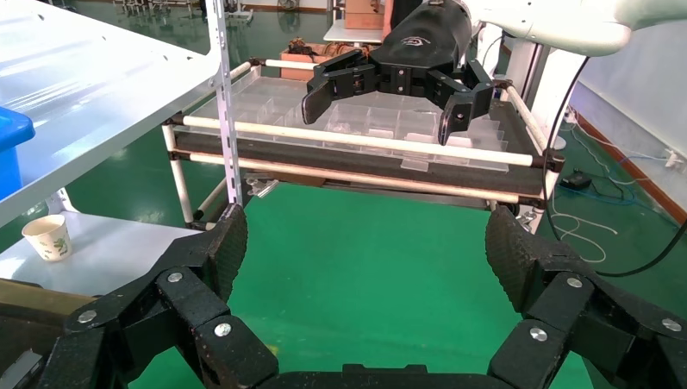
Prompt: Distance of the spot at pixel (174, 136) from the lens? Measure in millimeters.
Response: 1125 millimeters.

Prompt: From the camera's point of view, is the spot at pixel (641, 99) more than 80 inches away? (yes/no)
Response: Yes.

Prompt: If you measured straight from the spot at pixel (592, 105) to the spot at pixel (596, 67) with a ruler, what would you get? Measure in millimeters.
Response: 317 millimeters.

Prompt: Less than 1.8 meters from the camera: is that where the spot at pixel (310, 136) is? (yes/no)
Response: Yes.

